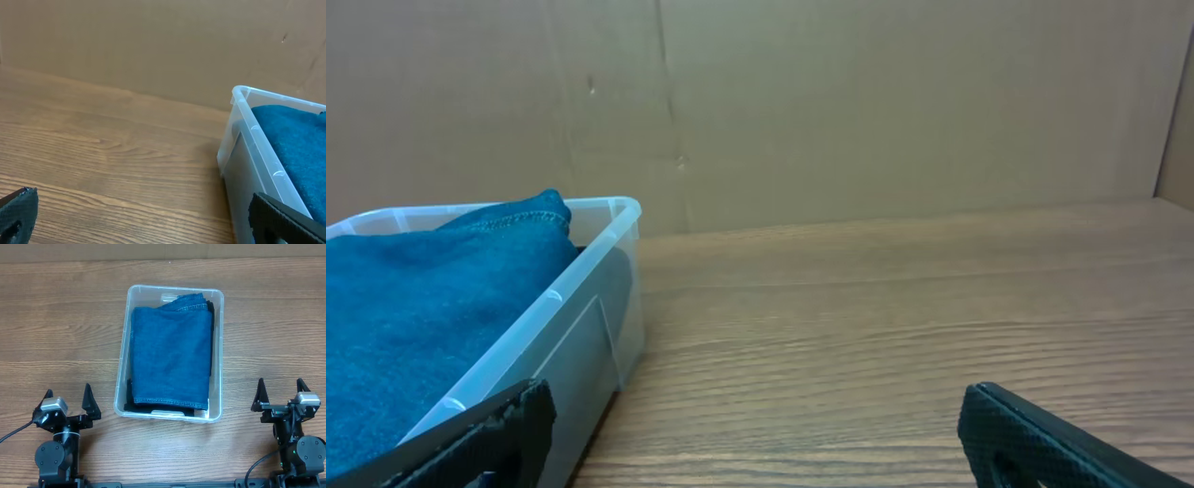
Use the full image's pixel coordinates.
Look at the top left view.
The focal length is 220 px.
In order to align with the denim near (312, 149), should the arm translate left or right? Right
